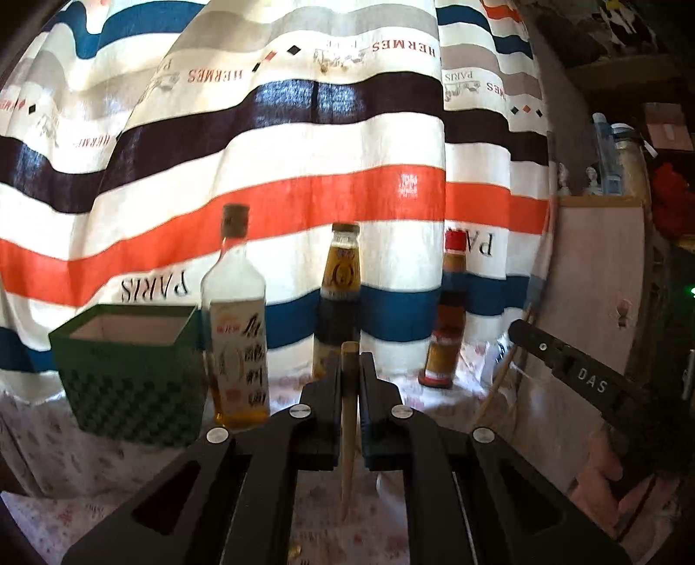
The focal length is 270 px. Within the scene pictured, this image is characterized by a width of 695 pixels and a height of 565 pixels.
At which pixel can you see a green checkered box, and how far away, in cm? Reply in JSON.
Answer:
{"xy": [130, 373], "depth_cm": 18.4}

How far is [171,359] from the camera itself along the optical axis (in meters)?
0.20

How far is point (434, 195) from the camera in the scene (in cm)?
27.5

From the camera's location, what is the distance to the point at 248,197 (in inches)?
10.51

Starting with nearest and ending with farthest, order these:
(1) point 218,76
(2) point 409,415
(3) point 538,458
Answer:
(2) point 409,415 < (1) point 218,76 < (3) point 538,458

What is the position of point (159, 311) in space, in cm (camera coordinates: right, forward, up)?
(-24.3, 28.5, -2.8)

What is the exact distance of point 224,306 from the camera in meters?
0.24

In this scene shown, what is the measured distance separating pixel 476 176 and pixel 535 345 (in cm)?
29.3

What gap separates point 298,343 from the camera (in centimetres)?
34.1

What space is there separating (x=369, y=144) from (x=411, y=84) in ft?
0.32

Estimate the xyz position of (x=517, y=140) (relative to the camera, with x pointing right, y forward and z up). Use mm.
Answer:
(301, 343, 263)

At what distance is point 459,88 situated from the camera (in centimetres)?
31.5

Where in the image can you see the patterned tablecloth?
(87, 460)

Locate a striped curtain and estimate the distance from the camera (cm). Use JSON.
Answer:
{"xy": [303, 152], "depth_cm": 27.3}

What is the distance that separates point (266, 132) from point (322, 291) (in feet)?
0.65

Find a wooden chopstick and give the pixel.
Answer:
(348, 430)

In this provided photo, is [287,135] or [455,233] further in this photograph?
[455,233]

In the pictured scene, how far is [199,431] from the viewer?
240 millimetres

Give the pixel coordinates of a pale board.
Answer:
[599,304]

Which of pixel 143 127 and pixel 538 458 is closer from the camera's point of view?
pixel 143 127

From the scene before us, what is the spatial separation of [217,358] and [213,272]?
0.293ft

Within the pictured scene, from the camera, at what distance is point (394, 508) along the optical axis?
0.737 ft
